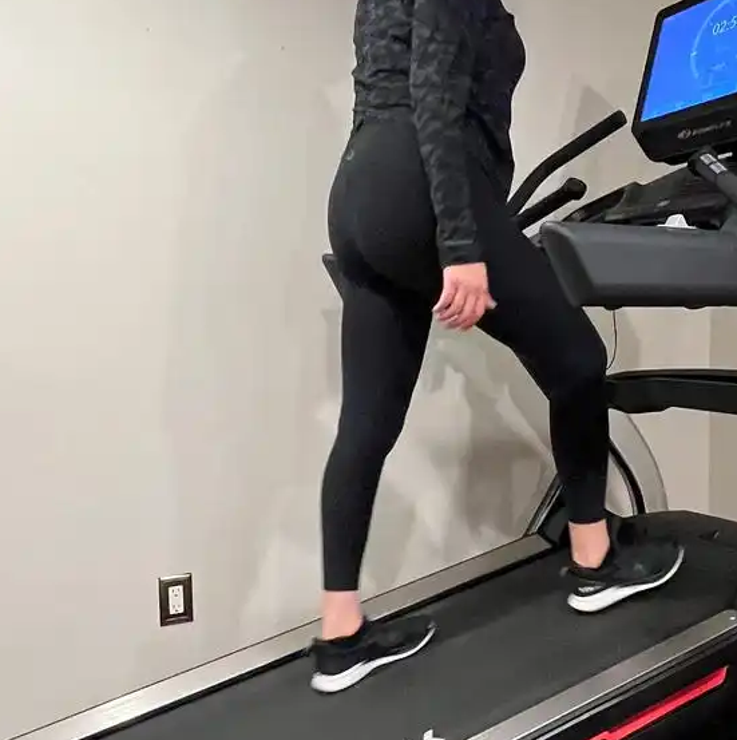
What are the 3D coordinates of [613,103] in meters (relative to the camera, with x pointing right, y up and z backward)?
(0.72, 0.77, -2.87)

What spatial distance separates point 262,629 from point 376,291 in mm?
1055

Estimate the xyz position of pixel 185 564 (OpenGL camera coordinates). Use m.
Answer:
(-0.44, -0.47, -2.38)

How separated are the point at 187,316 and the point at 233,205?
11.3 inches

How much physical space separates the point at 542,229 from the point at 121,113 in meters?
1.24

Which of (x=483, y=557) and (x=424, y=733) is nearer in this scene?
(x=424, y=733)

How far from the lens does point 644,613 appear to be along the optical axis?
1773 mm

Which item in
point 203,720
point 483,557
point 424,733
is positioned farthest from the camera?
point 483,557

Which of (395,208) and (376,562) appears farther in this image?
(376,562)

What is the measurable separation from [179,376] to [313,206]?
53 centimetres

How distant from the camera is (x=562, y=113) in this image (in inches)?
110

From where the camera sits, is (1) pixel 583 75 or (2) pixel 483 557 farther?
(1) pixel 583 75

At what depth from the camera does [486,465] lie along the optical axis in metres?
2.70

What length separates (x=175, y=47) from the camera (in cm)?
234

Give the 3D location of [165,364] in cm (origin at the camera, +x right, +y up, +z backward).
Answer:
(-47, 1, -235)

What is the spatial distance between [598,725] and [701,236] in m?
0.78

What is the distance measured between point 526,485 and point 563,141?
980 millimetres

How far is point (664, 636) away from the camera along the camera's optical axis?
165 cm

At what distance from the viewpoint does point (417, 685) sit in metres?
1.71

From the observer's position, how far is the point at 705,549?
1943mm

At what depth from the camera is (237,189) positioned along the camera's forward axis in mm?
2402

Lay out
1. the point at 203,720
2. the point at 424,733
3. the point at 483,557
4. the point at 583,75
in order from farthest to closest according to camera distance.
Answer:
the point at 583,75
the point at 483,557
the point at 203,720
the point at 424,733

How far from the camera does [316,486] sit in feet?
8.17
